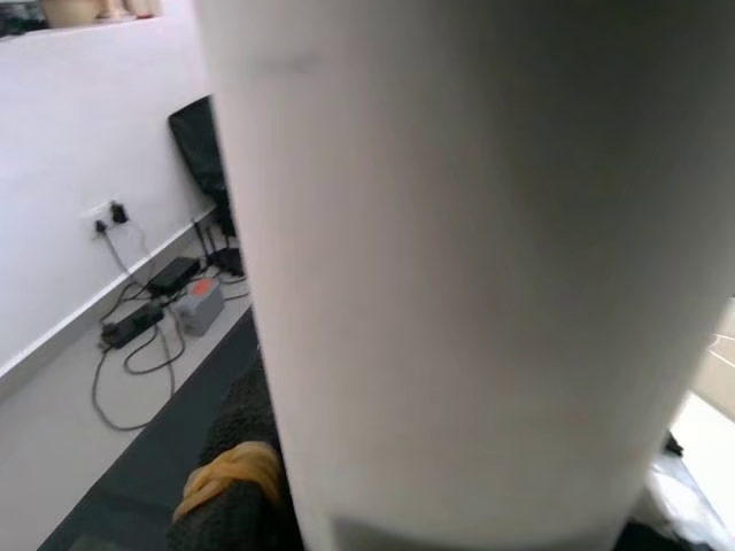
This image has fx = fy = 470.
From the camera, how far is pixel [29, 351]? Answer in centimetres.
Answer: ~117 centimetres
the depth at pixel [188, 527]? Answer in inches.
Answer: ~3 inches
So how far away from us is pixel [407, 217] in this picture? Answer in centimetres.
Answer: ~5 centimetres
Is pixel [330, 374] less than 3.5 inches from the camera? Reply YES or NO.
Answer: YES
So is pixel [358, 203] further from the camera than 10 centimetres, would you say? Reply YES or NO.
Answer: NO
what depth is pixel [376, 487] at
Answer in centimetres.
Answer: ~7 centimetres
